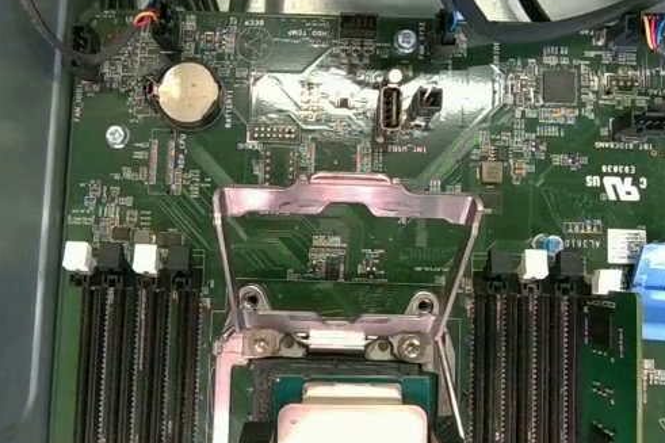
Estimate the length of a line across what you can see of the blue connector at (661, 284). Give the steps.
True span: about 3.1 cm
Opposite edges: (657, 340), (664, 243)
Apparent span = sqrt((664 - 657)^2 + (340 - 243)^2) = 97 px
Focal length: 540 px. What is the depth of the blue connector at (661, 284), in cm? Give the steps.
Depth = focal length * true span / apparent span = 540 * 3.1 / 97 = 17.3 cm
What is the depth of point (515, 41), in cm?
17.0
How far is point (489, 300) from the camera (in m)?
0.170
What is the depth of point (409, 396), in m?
0.154
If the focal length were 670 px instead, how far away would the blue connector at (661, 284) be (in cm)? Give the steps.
Depth = focal length * true span / apparent span = 670 * 3.1 / 97 = 21.4 cm
